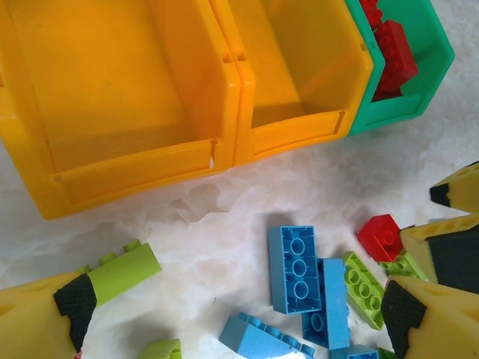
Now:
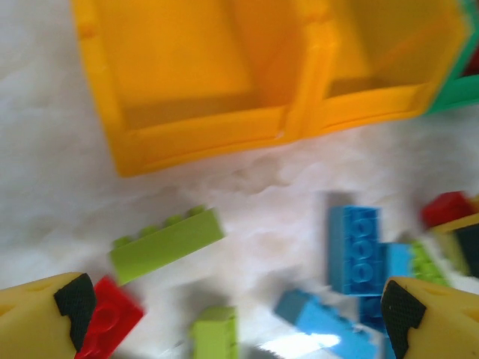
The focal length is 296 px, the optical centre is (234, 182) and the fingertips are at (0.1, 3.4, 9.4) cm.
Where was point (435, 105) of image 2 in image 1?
[353, 128]
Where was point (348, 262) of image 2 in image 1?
[287, 281]
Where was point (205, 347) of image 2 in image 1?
out of view
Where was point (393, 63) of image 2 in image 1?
[316, 91]
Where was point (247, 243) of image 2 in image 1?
[190, 272]
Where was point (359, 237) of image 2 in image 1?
[298, 255]
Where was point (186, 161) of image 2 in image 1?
[119, 197]
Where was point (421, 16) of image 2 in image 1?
[334, 50]
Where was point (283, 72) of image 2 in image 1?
[208, 106]
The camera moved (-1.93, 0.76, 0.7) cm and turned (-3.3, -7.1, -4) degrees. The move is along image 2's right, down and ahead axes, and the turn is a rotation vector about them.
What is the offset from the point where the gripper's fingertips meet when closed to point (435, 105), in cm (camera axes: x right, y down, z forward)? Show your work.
Same point in image 1: (353, 128)
Lens distortion: small, but there's too little parallax to triangulate reliably
Depth by eye ≈ 23.7 cm
Right of the camera ≈ 16.3 cm
Down from the camera ≈ -6.2 cm
From the fingertips = (right, down, depth) − fingertips = (16.3, -6.2, 23.7) − (0.1, 3.4, 9.4) = (16.2, -9.6, 14.3) cm
Between the fingers? no
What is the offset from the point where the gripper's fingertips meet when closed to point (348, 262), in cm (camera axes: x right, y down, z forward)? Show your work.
Same point in image 1: (287, 281)
Lens distortion: small
Corrected for the turn = (287, 281) rotated by (3.3, 7.1, 4) degrees = (318, 270)
Shift in x = 318 − 348 = -30 px
Pixels from centre = 318 − 234 = 84 px
Depth = (focal length × move right − pixels from centre × move ahead) ÷ shift = (296 × (-1.93) − 84 × 0.7) ÷ (-30) = (-571.28 − 58.8) ÷ (-30) = -630.08 ÷ (-30) = 21.0 cm
Right of the camera ≈ 8.2 cm
Down from the camera ≈ 5.8 cm
From the fingertips = (right, down, depth) − fingertips = (8.2, 5.8, 21.0) − (0.1, 3.4, 9.4) = (8.1, 2.4, 11.6) cm
Between the fingers? no
